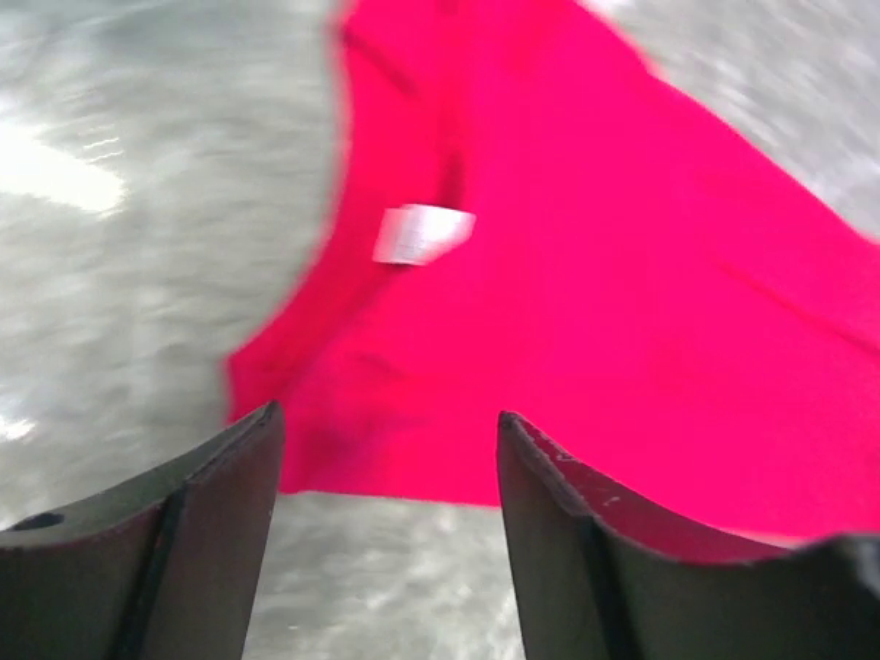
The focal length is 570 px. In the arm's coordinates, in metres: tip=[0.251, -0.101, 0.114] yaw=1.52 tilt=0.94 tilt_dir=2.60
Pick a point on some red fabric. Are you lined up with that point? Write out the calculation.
Red fabric: at (651, 295)
Spot straight below the gripper: (273, 378)
Error right in the image ≈ 0.228 m
Error up in the image ≈ 0.036 m
Image right, in the arm's axes = (cos(yaw), sin(yaw)) = (cos(1.52), sin(1.52)) = (0.051, 0.999)
Image up, in the arm's axes = (-sin(yaw), cos(yaw)) = (-0.999, 0.051)
Move = error right × image right + error up × image up = 0.228 × (0.051, 0.999) + 0.036 × (-0.999, 0.051) = (-0.024, 0.230) m
Target = tip + move = (0.251, -0.101) + (-0.024, 0.230) = (0.227, 0.129) m
Distance to move = √((-0.024)² + 0.230²) = 0.231 m
Lined up (within 0.02 m)? 0.231 ≥ 0.02, so no
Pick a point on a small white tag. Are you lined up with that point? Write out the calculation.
Small white tag: at (418, 232)
Spot straight below the gripper: (273, 378)
Error right in the image ≈ 0.061 m
Error up in the image ≈ 0.060 m
Image right, in the arm's axes = (cos(yaw), sin(yaw)) = (cos(1.52), sin(1.52)) = (0.051, 0.999)
Image up, in the arm's axes = (-sin(yaw), cos(yaw)) = (-0.999, 0.051)
Move = error right × image right + error up × image up = 0.061 × (0.051, 0.999) + 0.060 × (-0.999, 0.051) = (-0.057, 0.064) m
Target = tip + move = (0.251, -0.101) + (-0.057, 0.064) = (0.194, -0.037) m
Distance to move = √((-0.057)² + 0.064²) = 0.086 m
Lined up (within 0.02 m)? 0.086 ≥ 0.02, so no
